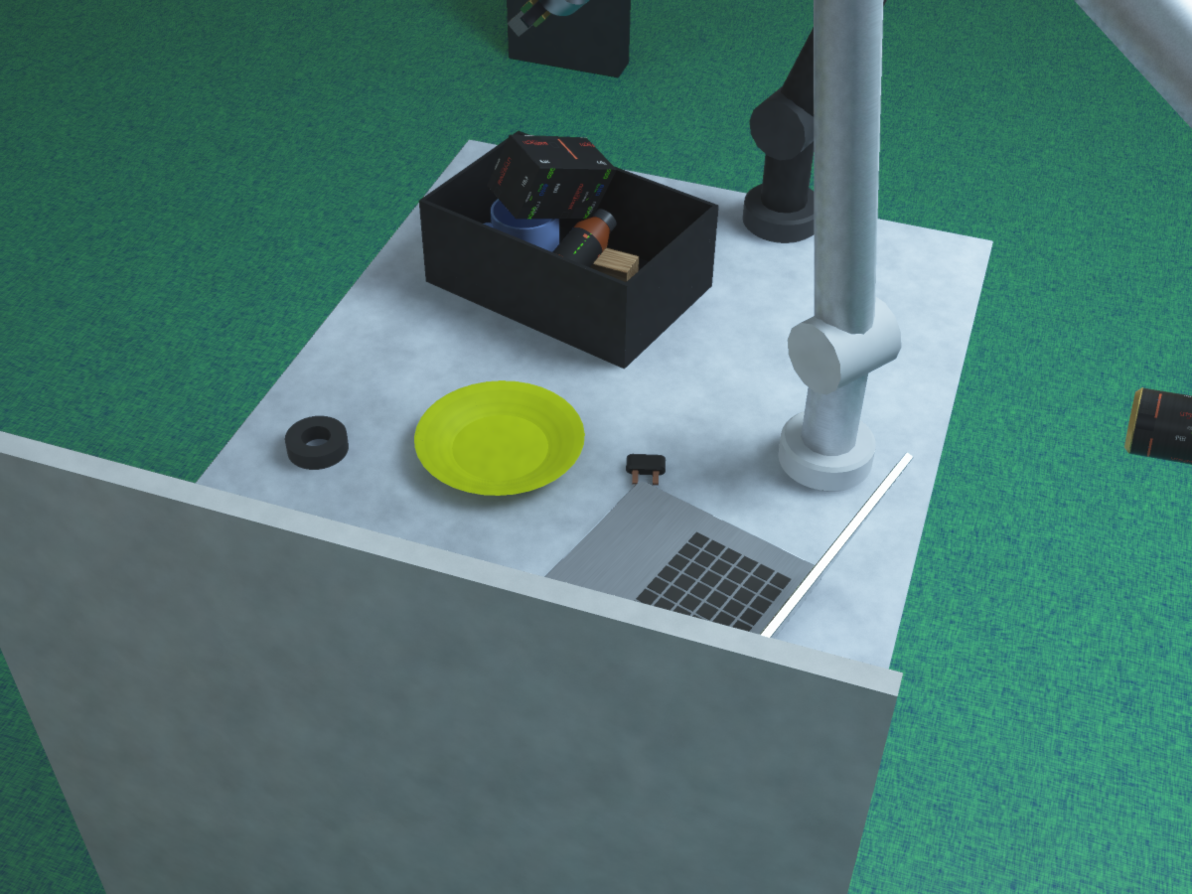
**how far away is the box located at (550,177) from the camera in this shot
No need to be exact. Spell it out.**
One hundred sixty-five centimetres.

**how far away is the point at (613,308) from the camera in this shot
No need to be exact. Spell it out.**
One hundred sixty-one centimetres.

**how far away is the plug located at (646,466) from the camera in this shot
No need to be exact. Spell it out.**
One hundred fifty-two centimetres.

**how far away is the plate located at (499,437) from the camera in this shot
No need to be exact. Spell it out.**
One hundred fifty-six centimetres.

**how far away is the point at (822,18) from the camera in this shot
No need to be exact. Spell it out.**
One hundred twenty-three centimetres.

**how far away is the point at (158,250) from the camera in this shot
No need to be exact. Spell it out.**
Three hundred thirty-five centimetres.

